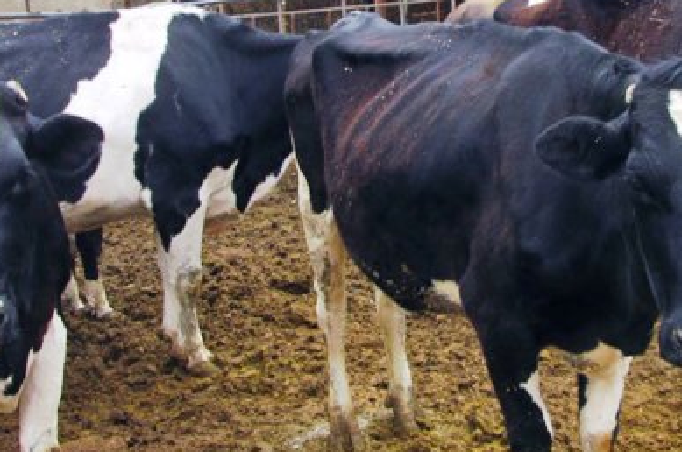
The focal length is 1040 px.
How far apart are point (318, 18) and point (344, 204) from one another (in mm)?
15924

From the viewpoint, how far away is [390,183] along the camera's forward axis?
3610mm

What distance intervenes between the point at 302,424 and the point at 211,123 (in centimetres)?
177

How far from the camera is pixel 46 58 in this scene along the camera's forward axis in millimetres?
5575

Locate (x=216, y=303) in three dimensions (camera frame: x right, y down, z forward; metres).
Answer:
(-0.73, 0.46, 6.28)

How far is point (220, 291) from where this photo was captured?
21.2ft

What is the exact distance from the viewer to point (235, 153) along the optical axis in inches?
225

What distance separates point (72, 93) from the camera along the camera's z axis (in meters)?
5.48

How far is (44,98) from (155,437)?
191cm

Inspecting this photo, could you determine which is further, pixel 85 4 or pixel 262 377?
pixel 85 4

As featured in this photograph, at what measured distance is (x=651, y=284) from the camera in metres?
2.68

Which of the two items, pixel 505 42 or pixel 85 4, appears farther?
pixel 85 4

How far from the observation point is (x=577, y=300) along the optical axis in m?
2.98

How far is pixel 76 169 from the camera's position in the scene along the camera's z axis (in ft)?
11.6

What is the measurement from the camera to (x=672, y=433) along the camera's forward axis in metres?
4.18

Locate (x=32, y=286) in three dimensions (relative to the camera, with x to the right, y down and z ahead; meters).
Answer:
(-0.96, 0.18, 3.35)

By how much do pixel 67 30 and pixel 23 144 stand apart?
8.19 feet

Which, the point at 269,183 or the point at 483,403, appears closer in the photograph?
the point at 483,403

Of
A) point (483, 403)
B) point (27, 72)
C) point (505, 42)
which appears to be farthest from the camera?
point (27, 72)

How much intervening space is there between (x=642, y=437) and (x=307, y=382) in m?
1.65

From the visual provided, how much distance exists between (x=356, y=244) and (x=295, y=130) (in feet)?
3.35

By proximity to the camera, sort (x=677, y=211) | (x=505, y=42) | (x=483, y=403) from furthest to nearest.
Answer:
(x=483, y=403), (x=505, y=42), (x=677, y=211)

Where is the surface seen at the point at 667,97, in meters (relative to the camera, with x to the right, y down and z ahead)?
(0.86, -0.34, 2.66)
